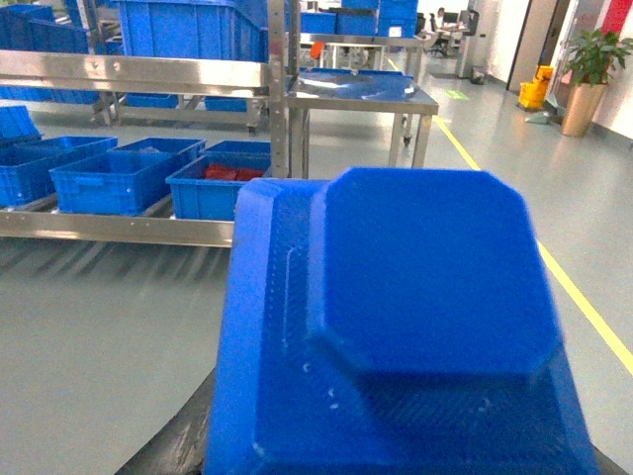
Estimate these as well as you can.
From the camera, how far is the surface at (276, 140) (feet)?
Answer:
4.6
i need the depth for the surface at (159, 200)
In feet, please.
Answer:
5.4
quick check: the surface at (259, 173) or the surface at (164, 53) closer to cam?
Answer:
surface at (164, 53)
What is the distance between the camera and the surface at (340, 383) (feet)?
Answer:
0.2
the camera and the surface at (19, 196) more than 2 ft apart?
Answer:
yes
